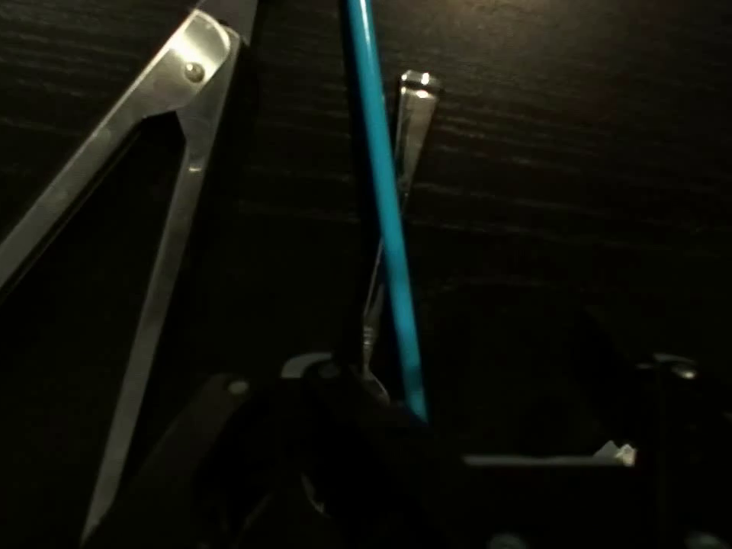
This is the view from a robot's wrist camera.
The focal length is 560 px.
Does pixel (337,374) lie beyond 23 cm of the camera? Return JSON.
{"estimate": false}
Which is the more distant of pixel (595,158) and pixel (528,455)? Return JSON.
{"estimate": "pixel (528,455)"}
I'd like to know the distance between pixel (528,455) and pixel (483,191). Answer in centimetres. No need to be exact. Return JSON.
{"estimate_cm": 12}
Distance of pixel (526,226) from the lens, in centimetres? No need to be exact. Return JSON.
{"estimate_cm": 21}
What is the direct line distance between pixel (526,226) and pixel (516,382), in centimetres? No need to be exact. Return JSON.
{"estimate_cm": 7}
